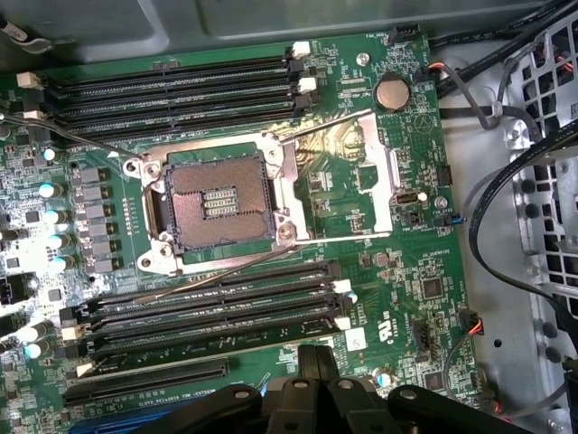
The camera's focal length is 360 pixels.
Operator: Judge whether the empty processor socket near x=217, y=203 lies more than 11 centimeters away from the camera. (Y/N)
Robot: Y
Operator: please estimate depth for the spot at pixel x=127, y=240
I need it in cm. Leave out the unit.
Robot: 20.8
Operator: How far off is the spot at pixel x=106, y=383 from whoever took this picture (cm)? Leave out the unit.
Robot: 20.1
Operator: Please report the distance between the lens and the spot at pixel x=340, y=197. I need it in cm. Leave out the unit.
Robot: 22.0
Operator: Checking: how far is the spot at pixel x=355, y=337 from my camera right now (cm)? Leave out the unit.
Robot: 22.0
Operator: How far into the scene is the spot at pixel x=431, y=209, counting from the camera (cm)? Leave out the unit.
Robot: 22.4
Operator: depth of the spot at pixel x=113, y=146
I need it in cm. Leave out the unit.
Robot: 20.5
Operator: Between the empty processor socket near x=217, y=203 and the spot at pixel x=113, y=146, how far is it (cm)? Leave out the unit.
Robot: 6.8
